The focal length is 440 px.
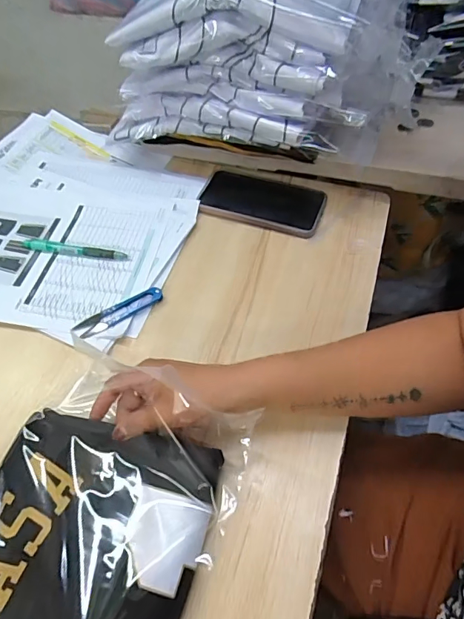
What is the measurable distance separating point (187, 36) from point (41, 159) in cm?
30.3

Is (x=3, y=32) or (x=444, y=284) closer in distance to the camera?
(x=444, y=284)

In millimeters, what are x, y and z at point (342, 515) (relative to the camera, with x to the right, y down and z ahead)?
(115, 210, 458)

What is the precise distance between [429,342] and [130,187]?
44.9cm

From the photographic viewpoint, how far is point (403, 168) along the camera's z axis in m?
0.53

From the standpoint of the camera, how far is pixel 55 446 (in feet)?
1.29

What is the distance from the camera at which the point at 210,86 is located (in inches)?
20.69

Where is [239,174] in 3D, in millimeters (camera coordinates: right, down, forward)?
(11, -201, 636)

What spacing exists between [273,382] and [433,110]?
1.598ft

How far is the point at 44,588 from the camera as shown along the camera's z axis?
0.34 meters

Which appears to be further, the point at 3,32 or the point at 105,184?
the point at 3,32

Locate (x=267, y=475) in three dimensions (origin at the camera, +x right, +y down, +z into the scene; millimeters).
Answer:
(32, 146, 396)

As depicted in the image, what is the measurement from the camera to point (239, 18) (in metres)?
0.47

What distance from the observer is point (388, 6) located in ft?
1.77

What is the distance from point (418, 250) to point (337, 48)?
0.48m

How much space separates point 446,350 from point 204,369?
8.00 inches

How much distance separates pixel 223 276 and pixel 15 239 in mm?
277

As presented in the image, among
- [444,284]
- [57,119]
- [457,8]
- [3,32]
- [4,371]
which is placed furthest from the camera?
[3,32]

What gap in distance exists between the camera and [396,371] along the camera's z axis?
14.57 inches

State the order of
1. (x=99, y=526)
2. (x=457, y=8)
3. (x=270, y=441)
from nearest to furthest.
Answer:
(x=99, y=526)
(x=270, y=441)
(x=457, y=8)

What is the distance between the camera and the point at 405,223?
860 millimetres

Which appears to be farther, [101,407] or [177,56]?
[177,56]

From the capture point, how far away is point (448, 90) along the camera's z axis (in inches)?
23.40
